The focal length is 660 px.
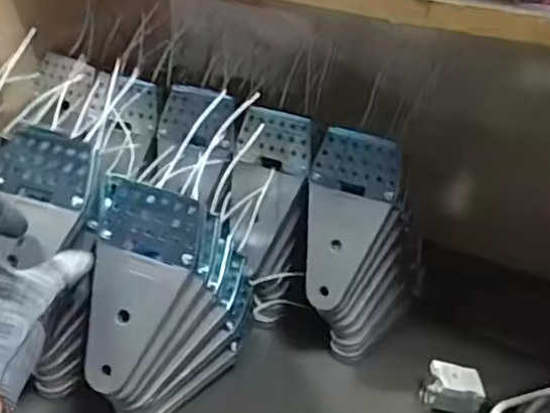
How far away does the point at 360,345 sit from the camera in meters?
0.56

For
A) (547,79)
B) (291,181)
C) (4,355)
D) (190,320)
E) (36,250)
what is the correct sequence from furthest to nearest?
(547,79) → (291,181) → (190,320) → (36,250) → (4,355)

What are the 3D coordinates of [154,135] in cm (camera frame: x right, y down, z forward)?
(-10.5, -6.2, 57.5)

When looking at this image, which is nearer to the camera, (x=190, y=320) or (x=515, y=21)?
(x=515, y=21)

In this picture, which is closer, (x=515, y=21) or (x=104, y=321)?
(x=515, y=21)

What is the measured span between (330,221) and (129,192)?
158 mm

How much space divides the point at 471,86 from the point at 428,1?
29.0 centimetres

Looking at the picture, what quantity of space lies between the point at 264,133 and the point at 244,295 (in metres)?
0.13

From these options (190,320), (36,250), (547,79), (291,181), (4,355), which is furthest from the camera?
(547,79)

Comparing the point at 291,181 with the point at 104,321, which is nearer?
the point at 104,321

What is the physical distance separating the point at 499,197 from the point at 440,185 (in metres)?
0.06

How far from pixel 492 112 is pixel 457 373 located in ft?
0.89

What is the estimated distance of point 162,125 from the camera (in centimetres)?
57.5

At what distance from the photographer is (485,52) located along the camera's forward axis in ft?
2.11

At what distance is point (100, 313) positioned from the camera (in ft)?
1.43

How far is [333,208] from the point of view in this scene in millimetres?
515

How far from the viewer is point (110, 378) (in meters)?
0.43

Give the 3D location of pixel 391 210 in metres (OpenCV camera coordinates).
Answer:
(0.089, 0.003, 0.509)

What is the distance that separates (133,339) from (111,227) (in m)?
0.08

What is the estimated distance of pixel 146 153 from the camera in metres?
0.58

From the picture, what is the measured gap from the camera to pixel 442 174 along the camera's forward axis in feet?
2.27

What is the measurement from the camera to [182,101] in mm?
573

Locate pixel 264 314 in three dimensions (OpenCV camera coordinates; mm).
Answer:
(-9, 95, 583)
